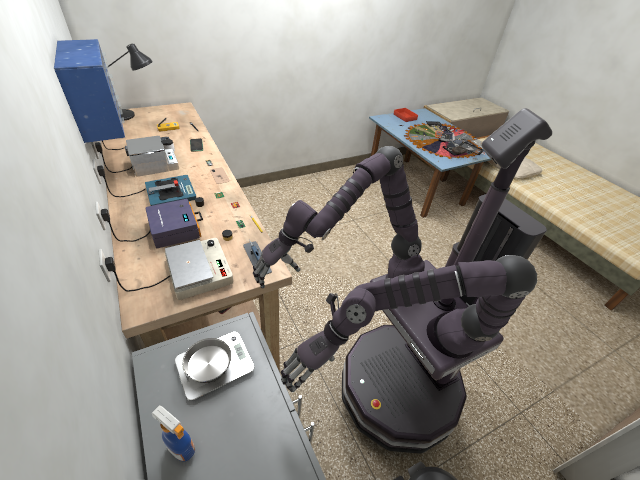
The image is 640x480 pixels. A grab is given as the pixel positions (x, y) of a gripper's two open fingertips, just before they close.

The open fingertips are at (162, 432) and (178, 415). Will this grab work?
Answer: Yes

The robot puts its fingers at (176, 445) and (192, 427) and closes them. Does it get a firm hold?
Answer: No

